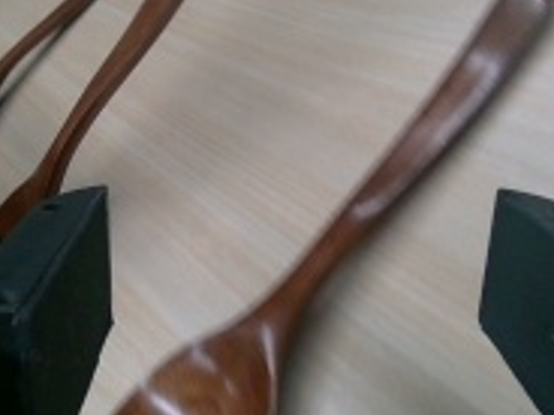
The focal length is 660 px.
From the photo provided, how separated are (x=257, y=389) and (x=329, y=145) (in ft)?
0.242

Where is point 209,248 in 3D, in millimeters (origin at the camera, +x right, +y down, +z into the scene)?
(-20, 12, 191)

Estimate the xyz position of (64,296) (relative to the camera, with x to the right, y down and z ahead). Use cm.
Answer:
(-2.6, 1.1, 7.9)

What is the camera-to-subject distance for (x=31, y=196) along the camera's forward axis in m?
0.238

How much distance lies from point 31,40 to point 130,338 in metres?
0.168

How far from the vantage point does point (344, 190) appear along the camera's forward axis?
0.587 ft

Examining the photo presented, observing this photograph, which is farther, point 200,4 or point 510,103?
point 200,4

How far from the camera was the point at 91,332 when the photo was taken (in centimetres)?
9.0

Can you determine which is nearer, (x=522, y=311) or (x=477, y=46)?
(x=522, y=311)

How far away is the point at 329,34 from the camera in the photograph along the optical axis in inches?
8.31

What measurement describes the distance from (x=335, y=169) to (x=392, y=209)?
24 mm

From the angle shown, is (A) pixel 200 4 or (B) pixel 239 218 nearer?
(B) pixel 239 218

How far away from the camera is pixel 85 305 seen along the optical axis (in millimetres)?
88

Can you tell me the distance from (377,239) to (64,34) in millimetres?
201

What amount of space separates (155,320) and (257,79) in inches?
3.39

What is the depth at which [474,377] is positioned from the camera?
0.140m

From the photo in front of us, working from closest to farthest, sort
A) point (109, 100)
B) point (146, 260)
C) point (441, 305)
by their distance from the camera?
point (441, 305) < point (146, 260) < point (109, 100)

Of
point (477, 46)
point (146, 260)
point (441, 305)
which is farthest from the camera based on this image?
point (146, 260)

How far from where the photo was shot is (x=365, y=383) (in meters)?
0.150

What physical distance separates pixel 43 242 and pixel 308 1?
0.166 meters

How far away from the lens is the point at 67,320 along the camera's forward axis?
0.080 m

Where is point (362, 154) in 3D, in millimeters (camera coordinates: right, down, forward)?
(23, -15, 182)

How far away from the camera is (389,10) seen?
204mm
